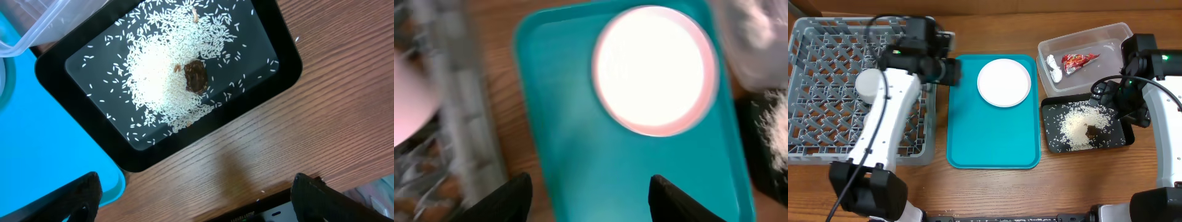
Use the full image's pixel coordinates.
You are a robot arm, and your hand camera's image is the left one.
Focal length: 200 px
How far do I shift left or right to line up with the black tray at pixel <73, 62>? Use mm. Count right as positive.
-161
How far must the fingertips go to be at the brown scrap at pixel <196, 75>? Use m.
0.175
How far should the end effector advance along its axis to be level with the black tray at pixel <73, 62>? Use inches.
7.5
